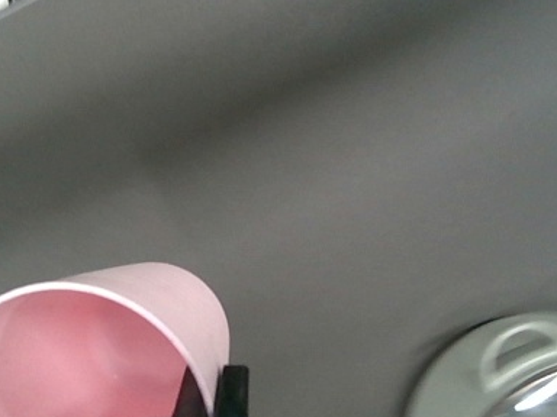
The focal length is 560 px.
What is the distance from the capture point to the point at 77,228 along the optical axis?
534mm

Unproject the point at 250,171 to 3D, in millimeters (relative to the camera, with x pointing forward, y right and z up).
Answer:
(540, -28, 36)

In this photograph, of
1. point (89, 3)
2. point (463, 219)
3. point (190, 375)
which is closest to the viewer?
point (190, 375)

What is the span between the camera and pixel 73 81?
52.2 cm

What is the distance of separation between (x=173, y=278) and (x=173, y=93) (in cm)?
37.7

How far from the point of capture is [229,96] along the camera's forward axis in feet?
1.75

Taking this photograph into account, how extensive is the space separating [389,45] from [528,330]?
28.2 centimetres

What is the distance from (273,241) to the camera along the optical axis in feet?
1.80

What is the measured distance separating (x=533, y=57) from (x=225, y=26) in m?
0.29

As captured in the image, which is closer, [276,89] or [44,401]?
[44,401]

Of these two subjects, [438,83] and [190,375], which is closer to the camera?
[190,375]

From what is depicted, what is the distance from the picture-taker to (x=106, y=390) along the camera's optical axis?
0.20m

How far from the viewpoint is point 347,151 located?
54.5 cm

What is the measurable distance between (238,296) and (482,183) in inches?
10.27

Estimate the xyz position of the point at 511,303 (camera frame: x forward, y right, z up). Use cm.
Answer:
(56.9, 23.0, -9.4)

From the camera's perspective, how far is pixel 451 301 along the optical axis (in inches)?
22.24

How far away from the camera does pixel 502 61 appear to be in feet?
1.79

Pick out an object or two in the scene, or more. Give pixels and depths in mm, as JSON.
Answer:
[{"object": "cup", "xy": [79, 367], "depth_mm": 190}]
